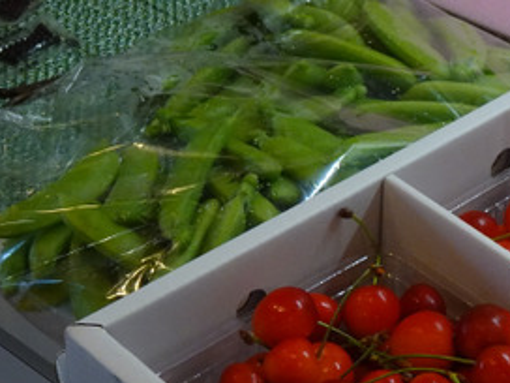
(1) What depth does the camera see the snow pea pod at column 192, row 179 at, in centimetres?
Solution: 85.9 cm.
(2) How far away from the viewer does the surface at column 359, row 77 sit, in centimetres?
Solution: 92.8 cm.
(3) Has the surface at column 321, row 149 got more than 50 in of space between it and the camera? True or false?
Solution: False.
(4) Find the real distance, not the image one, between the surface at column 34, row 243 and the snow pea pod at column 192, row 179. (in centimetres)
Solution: 7.3 cm.
